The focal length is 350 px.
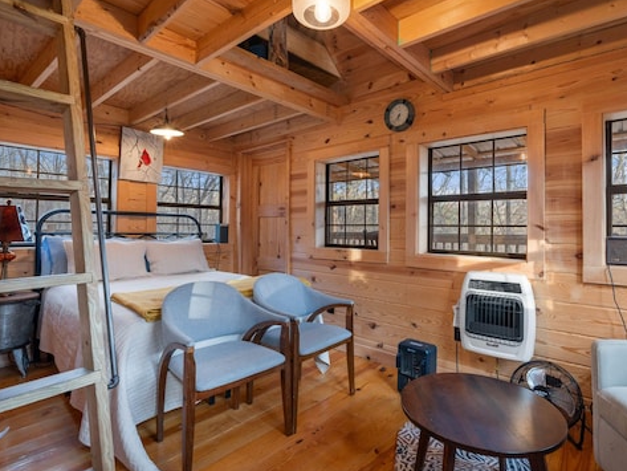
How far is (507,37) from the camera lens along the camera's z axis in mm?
2117

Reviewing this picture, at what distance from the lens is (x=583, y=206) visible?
2.10 metres

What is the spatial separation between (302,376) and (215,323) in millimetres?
995

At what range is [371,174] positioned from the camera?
11.5 feet

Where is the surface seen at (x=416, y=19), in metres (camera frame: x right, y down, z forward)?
(0.63, -1.30, 2.03)

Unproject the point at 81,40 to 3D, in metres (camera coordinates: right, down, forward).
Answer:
(-0.92, -0.78, 1.45)

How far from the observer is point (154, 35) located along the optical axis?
2.09 m

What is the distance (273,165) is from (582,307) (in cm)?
354

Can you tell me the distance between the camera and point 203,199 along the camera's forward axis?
481 cm

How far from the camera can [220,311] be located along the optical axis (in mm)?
2337

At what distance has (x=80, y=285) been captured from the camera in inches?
51.0

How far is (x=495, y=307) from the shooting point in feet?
7.49

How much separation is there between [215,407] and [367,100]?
282 centimetres

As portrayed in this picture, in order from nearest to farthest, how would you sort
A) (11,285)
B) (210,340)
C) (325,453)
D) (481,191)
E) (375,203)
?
(11,285), (325,453), (210,340), (481,191), (375,203)

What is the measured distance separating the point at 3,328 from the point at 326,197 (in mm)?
2854

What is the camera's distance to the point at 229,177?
4843 millimetres

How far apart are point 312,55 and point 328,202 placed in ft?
4.80

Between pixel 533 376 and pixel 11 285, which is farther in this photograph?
pixel 533 376

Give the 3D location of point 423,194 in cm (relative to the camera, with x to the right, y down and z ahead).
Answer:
(96, -36, 298)

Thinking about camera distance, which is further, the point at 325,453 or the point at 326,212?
the point at 326,212

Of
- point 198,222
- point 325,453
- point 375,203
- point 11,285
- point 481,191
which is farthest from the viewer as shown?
point 198,222

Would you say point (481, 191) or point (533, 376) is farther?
point (481, 191)

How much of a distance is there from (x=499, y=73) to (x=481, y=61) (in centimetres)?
17
